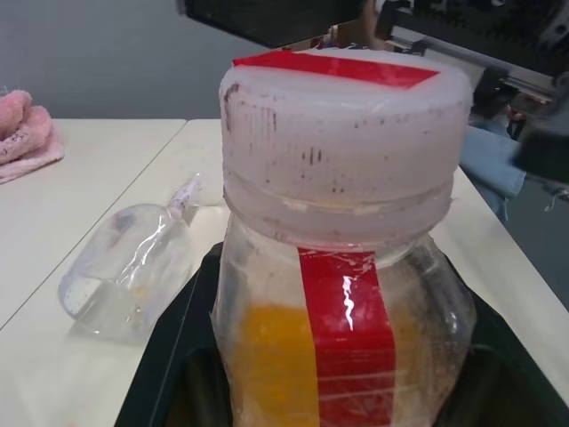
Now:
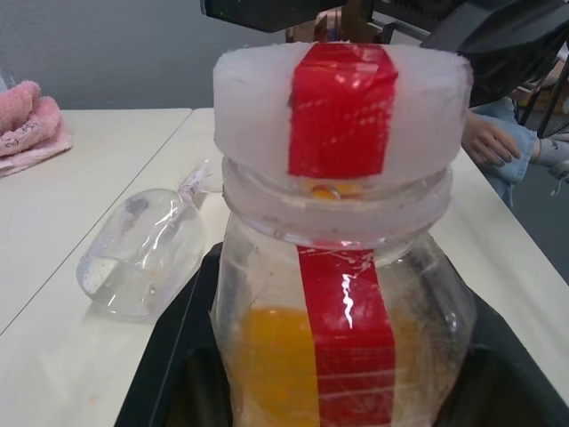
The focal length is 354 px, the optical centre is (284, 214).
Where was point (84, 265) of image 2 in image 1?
[66, 284]
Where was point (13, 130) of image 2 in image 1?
[2, 140]
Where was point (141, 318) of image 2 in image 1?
[126, 339]
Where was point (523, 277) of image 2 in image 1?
[516, 299]
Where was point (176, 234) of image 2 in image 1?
[164, 252]
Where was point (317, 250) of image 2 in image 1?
moved
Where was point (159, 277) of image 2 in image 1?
[145, 297]
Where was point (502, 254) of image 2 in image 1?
[496, 275]
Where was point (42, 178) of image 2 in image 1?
[30, 189]
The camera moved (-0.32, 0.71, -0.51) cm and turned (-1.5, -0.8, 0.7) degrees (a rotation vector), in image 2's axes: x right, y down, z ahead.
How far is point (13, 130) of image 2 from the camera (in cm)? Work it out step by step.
Match in image 1: (2, 140)
Lens distortion: small
Corrected for the turn = (2, 140) rotated by (1.5, 0.8, -0.7) degrees = (7, 135)
Disparity in x = 7 - 13 = -6 px, too small to triangulate
Depth ~ 45.9 cm
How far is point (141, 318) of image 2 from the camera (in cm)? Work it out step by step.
Match in image 1: (126, 339)
Lens distortion: small
Corrected for the turn = (126, 339) rotated by (1.5, 0.8, -0.7) degrees = (135, 330)
Disparity in y = 330 - 318 = 12 px
Pixels from centre = 330 - 214 = 116 px
Depth = (focal length * move down - pixels from centre * move ahead) / disparity = (354 * 0.71 - 116 * (-0.51)) / 12 = (251.34 - (-59.16)) / 12 = 310.5 / 12 = 25.9 cm
